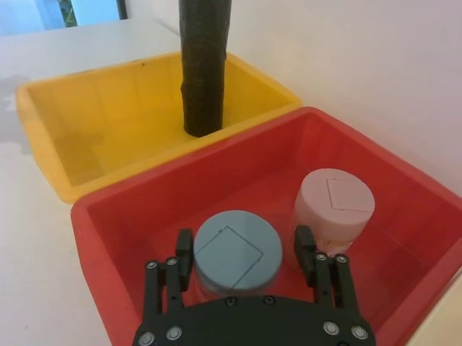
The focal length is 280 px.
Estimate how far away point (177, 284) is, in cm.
13.7
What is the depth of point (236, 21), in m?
0.413
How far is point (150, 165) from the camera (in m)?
0.214
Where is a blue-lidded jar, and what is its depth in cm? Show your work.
Pixel: (235, 251)
Edges: (193, 254), (282, 248)
Size in the image = √((282 - 193)² + (254 - 248)²) = 89 px
Real size ≈ 5.1 cm
Distance from the camera = focal length × real size / size in the image = 280 × 5.1 / 89 = 16.0 cm
